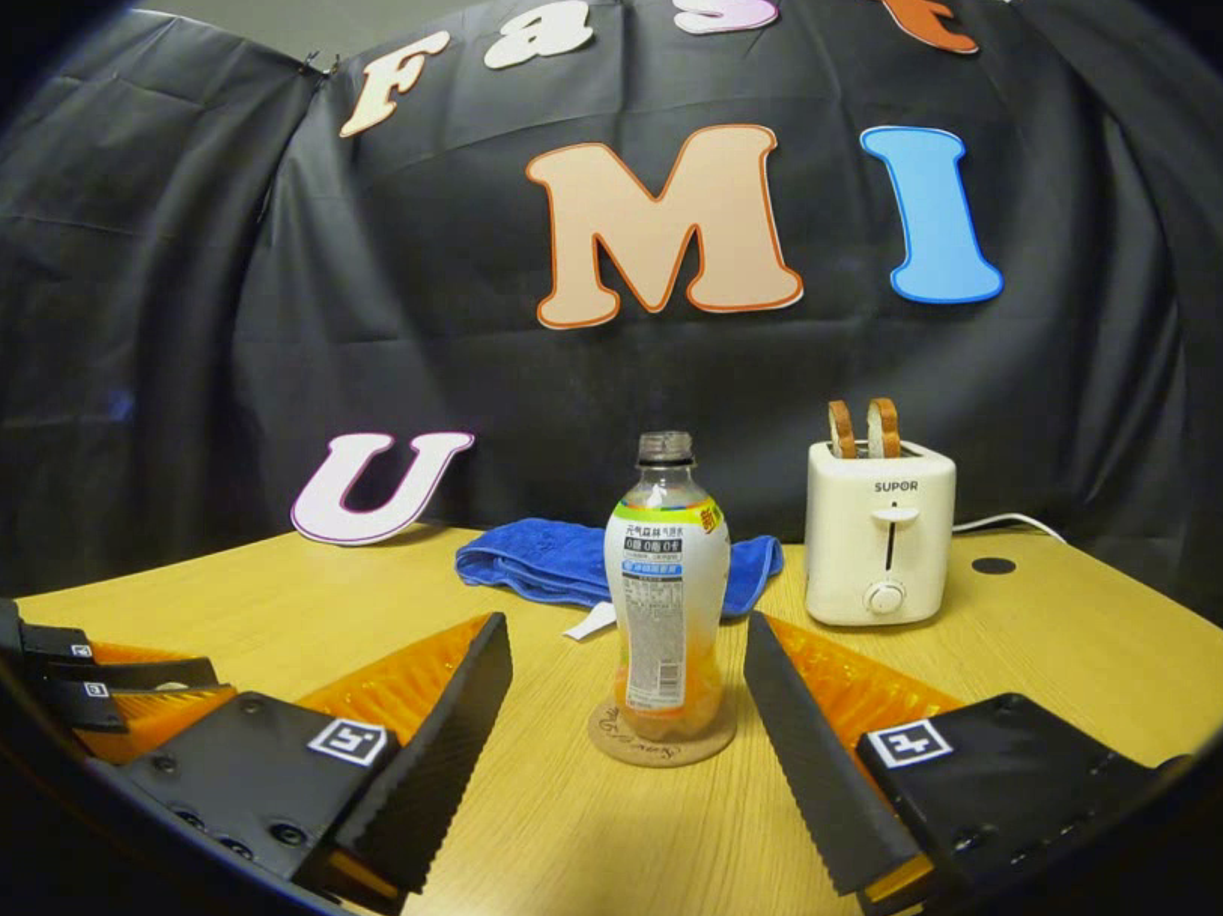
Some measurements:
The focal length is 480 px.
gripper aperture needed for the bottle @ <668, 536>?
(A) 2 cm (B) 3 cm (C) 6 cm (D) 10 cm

(C)

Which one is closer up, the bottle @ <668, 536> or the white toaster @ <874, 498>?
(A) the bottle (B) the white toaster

(A)

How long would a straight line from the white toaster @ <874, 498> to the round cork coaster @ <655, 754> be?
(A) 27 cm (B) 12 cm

(A)

